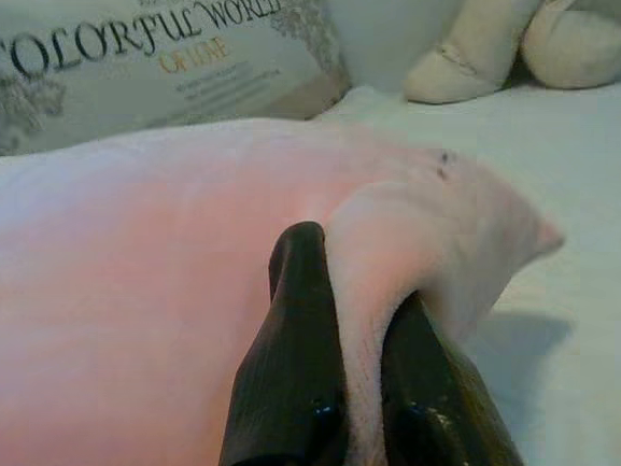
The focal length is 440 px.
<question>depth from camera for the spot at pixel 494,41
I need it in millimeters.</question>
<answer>About 948 mm.</answer>
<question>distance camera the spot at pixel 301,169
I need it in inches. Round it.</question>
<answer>About 6 in.</answer>
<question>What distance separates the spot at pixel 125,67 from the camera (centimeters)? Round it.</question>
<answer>About 75 cm.</answer>
